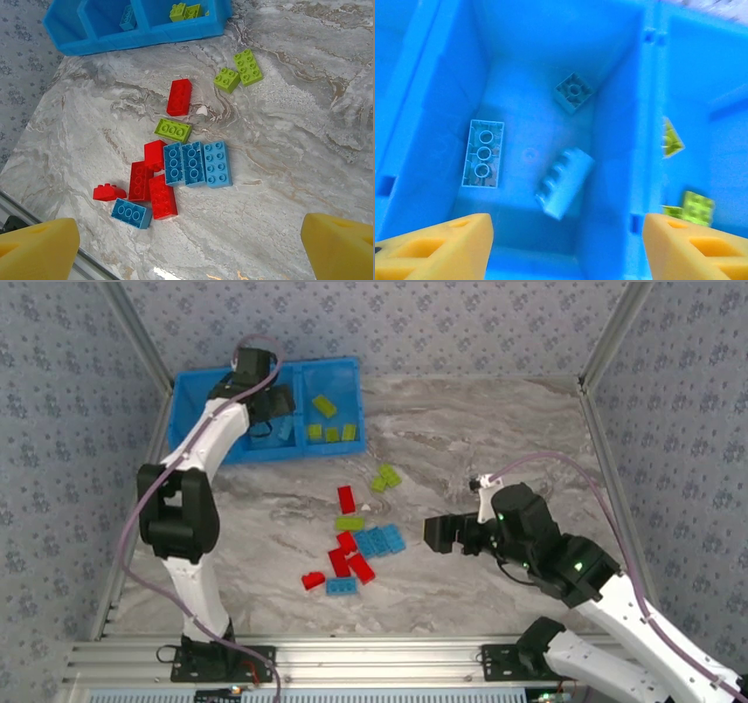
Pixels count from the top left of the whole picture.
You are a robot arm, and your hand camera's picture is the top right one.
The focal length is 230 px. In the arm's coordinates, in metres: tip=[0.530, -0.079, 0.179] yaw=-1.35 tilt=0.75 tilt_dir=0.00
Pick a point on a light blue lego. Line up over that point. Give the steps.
Light blue lego: at (564, 182)
Going straight down, the gripper lands at: (539, 214)
Gap right in the picture ≈ 0.020 m
Gap up in the picture ≈ 0.029 m
Picture right, in the arm's axes = (cos(yaw), sin(yaw)) = (cos(-1.35), sin(-1.35)) = (0.219, -0.976)
Picture up, in the arm's axes = (-sin(yaw), cos(yaw)) = (0.976, 0.219)
Move = gap right × picture right + gap up × picture up = 0.020 × (0.219, -0.976) + 0.029 × (0.976, 0.219) = (0.033, -0.013) m
Target = tip + move = (0.530, -0.079) + (0.033, -0.013) = (0.563, -0.092) m
Distance to move = √(0.033² + (-0.013)²) = 0.035 m
Lined up before the move (within 0.02 m)? 0.035 ≥ 0.02, so no
